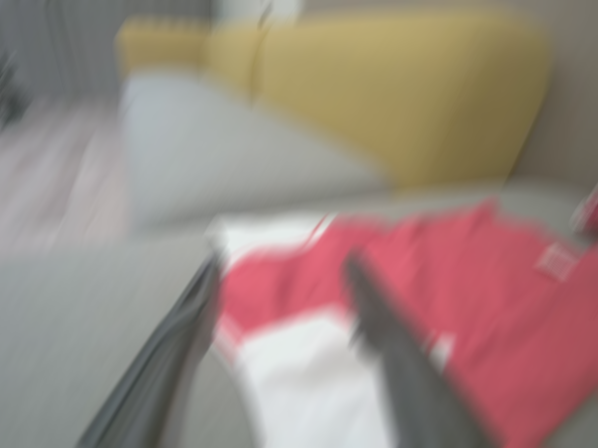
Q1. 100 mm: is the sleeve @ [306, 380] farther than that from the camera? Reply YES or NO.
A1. YES

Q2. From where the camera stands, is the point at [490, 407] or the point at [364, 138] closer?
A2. the point at [490, 407]

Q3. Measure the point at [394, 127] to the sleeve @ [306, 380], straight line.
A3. approx. 687 mm

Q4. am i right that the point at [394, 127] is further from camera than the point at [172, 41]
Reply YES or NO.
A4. NO

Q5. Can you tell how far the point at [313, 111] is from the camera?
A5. approx. 1065 mm

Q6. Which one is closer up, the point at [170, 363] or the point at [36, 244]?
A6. the point at [170, 363]

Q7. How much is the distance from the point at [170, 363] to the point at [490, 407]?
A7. approx. 220 mm

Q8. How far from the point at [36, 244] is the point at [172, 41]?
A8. approx. 1997 mm

